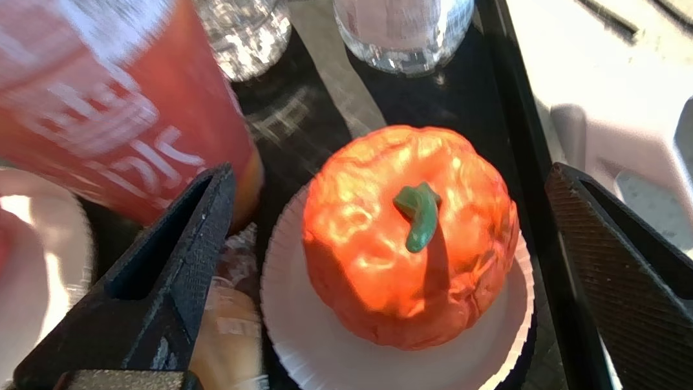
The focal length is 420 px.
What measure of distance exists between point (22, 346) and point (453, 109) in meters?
0.22

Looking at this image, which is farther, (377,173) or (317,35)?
(317,35)

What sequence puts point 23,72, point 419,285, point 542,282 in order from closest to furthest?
point 23,72, point 419,285, point 542,282

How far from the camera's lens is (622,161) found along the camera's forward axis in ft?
0.53

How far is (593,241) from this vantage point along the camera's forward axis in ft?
0.31

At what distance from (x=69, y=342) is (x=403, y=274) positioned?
0.08m

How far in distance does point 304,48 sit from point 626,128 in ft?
0.53

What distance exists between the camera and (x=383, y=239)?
0.424 ft

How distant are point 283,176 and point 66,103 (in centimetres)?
11.4

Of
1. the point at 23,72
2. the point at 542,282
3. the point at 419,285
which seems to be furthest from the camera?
the point at 542,282

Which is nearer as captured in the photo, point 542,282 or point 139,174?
point 139,174

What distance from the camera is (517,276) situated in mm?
169

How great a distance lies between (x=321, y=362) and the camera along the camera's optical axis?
16.3 centimetres

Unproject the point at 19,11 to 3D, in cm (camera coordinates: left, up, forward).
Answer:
(6.0, 3.4, 7.9)

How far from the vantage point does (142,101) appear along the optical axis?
0.11 m

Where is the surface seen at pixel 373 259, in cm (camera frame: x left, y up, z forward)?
(-0.8, -1.9, 12.7)

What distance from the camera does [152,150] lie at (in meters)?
0.12

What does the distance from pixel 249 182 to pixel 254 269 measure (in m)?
0.04

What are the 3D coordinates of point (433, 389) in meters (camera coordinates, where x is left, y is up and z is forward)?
(-0.032, -0.072, 0.157)

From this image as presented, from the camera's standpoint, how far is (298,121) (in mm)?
218

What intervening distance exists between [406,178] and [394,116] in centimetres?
8.6

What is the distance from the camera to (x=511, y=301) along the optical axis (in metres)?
0.17
